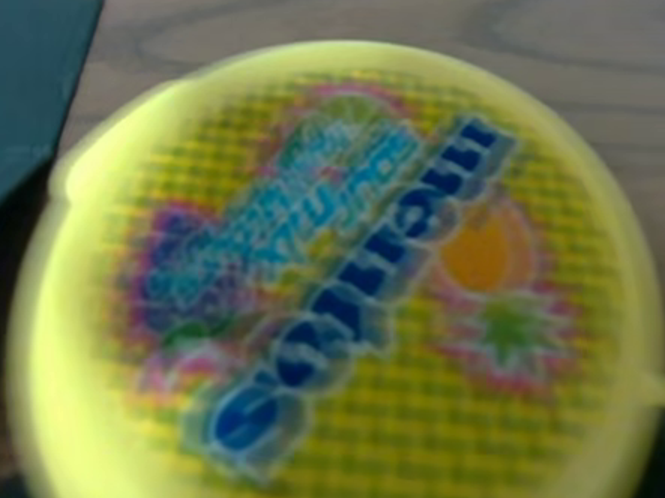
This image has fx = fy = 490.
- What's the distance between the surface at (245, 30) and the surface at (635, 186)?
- 0.153 m.
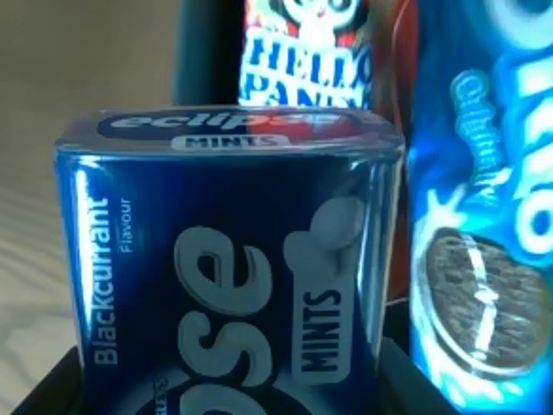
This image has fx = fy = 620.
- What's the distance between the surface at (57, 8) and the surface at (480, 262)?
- 0.212 m.
